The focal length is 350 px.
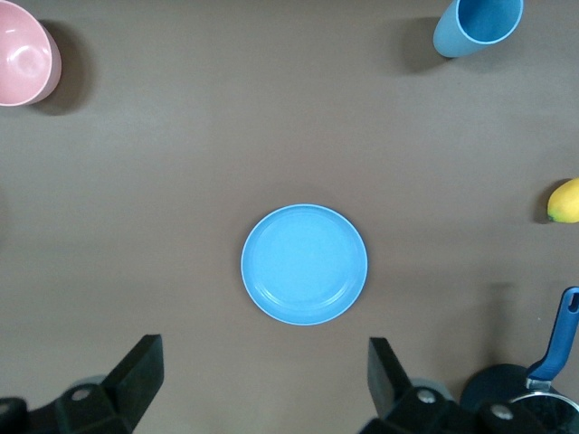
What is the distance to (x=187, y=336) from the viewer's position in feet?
1.961

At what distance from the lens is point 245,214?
55.9 centimetres

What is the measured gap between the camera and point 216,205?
1.829ft

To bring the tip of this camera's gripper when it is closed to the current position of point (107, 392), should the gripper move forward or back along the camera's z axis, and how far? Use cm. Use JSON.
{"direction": "back", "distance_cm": 5.2}

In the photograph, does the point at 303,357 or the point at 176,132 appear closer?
the point at 176,132

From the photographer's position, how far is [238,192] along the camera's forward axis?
55.3 cm

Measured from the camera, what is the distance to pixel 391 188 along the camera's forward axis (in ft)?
1.799

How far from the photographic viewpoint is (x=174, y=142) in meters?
0.541

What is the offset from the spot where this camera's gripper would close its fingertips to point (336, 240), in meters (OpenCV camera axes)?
(0.081, -0.024, 0.395)

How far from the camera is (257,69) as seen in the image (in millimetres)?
521

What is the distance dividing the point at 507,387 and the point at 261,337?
40.0cm

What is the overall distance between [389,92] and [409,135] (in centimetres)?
7.1

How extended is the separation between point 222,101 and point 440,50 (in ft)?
1.077

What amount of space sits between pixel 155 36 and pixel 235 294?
1.368 ft

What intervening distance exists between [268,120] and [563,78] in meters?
0.444

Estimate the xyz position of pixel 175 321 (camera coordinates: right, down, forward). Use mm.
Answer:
(-197, 175, 593)

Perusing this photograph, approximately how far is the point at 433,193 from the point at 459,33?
225mm

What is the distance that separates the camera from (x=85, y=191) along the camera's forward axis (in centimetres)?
55.6

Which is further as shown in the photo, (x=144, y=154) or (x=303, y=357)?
(x=303, y=357)

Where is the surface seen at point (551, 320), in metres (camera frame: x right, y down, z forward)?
(0.436, 0.172, 0.582)

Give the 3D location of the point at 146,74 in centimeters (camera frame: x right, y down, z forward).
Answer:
(-22.0, -21.7, 52.5)

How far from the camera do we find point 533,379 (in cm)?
52.5

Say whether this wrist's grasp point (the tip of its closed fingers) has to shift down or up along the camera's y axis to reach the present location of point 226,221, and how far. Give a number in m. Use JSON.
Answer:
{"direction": "up", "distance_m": 0.055}

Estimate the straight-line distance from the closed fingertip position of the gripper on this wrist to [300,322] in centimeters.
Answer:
42.5
